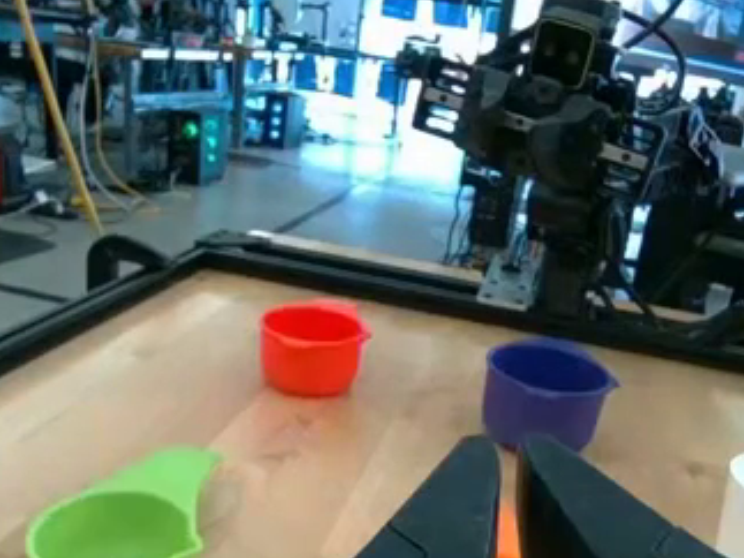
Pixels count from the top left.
Lining up with the green plastic measuring cup at <116, 545> — what's the left/right and up/down move for the gripper in centimetres? Reply in plain English. In the wrist camera view, aligning the jaws with the green plastic measuring cup at <116, 545> takes a move of 15.6 cm left and 14.3 cm down.
Estimate the left/right move needed to align the gripper with the red cup at <295, 363>. Answer in centimetres. Reply in plain English. The left-right offset of the red cup at <295, 363> with respect to the end effector is 10.8 cm left.
How far does the TCP still need to travel forward to reach the level of the red cup at <295, 363> in centimetres? Reply in plain English. Along the gripper's pointing direction, the red cup at <295, 363> lies ahead of the fingertips by 37.9 cm.
